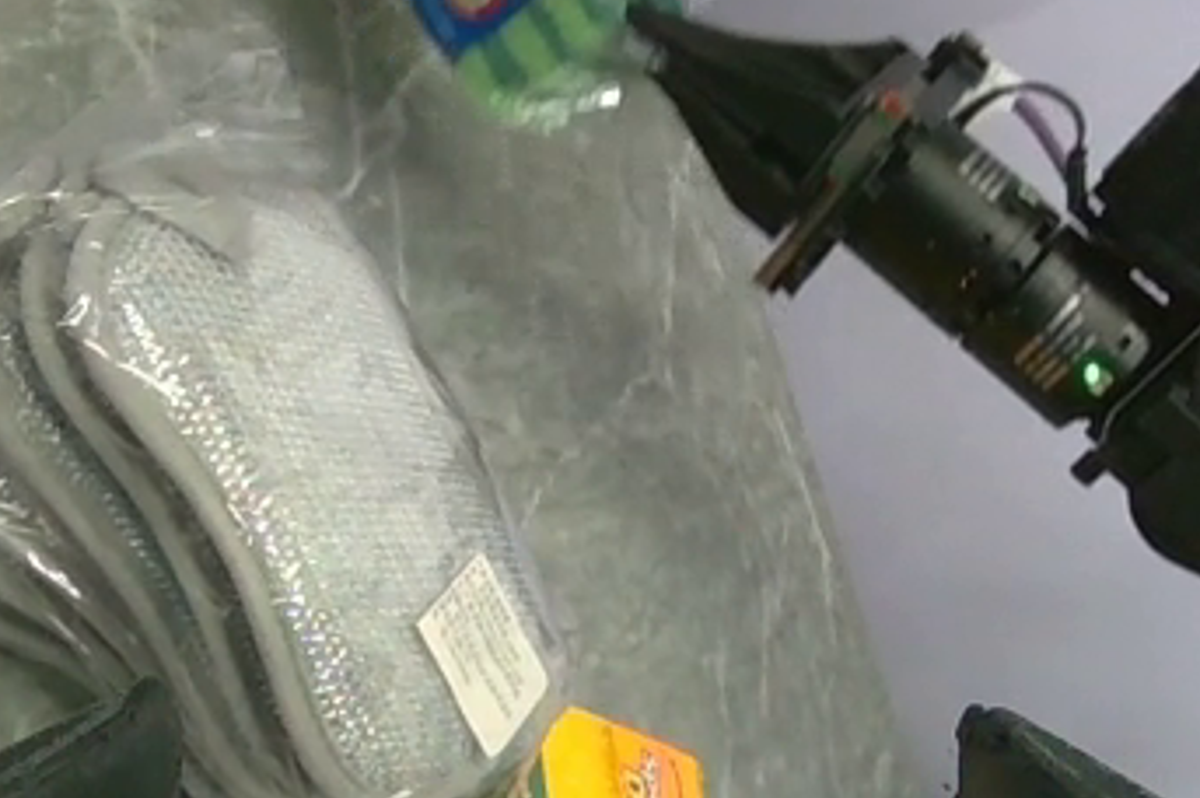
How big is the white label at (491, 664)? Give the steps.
Physical span ≈ 3.7 cm
Opposite edges: (452, 586), (521, 724)
Span in the image = √((521 - 452)² + (724 - 586)²) = 154 px
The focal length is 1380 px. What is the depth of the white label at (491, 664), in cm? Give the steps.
Distance from the camera = focal length × physical span / span in the image = 1380 × 3.7 / 154 = 33.2 cm
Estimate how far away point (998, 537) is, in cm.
85.9
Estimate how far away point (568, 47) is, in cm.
45.2
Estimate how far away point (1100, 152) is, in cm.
81.4
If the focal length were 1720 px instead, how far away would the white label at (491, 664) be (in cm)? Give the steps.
Distance from the camera = focal length × physical span / span in the image = 1720 × 3.7 / 154 = 41.3 cm
